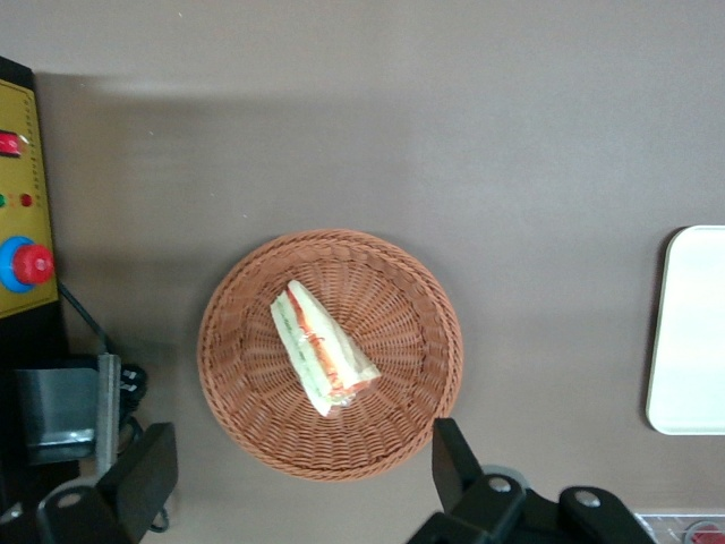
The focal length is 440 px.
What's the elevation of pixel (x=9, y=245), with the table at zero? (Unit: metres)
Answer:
0.074
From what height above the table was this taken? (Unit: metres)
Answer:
0.521
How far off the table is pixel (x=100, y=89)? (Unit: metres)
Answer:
0.000
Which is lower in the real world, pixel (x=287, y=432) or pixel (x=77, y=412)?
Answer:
pixel (x=287, y=432)
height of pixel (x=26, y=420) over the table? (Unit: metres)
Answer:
0.075
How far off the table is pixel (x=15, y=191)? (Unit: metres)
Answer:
0.057
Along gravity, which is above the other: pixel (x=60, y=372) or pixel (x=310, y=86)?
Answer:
pixel (x=60, y=372)
